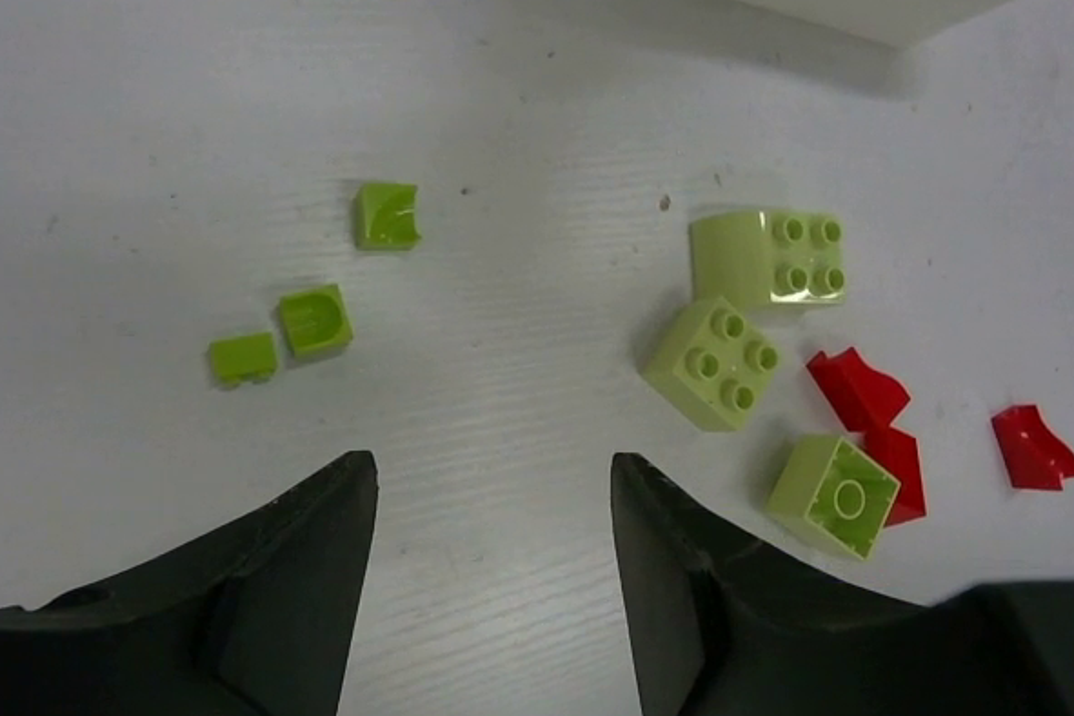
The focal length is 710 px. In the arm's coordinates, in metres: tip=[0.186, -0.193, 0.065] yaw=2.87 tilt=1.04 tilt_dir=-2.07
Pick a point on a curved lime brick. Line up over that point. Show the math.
Curved lime brick: at (315, 317)
Spot straight below the gripper: (436, 467)
Gap right in the image: about -0.035 m
Gap up in the image: about 0.040 m
Image right, in the arm's axes = (cos(yaw), sin(yaw)) = (cos(2.87), sin(2.87)) = (-0.963, 0.268)
Image up, in the arm's axes = (-sin(yaw), cos(yaw)) = (-0.268, -0.963)
Move = gap right * image right + gap up * image up = -0.035 * (-0.963, 0.268) + 0.040 * (-0.268, -0.963) = (0.023, -0.048) m
New position = tip + move = (0.186, -0.193) + (0.023, -0.048) = (0.209, -0.241) m
Distance to move = sqrt(0.023^2 + (-0.048)^2) = 0.053 m
Lined up already (within 0.02 m)? 0.053 >= 0.02, so no
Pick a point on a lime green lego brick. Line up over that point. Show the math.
Lime green lego brick: at (755, 257)
Spot straight below the gripper: (436, 467)
Gap right in the image: about 0.102 m
Gap up in the image: about 0.067 m
Image right, in the arm's axes = (cos(yaw), sin(yaw)) = (cos(2.87), sin(2.87)) = (-0.963, 0.268)
Image up, in the arm's axes = (-sin(yaw), cos(yaw)) = (-0.268, -0.963)
Move = gap right * image right + gap up * image up = 0.102 * (-0.963, 0.268) + 0.067 * (-0.268, -0.963) = (-0.116, -0.037) m
New position = tip + move = (0.186, -0.193) + (-0.116, -0.037) = (0.070, -0.230) m
Distance to move = sqrt((-0.116)^2 + (-0.037)^2) = 0.122 m
Lined up already (within 0.02 m)? 0.122 >= 0.02, so no
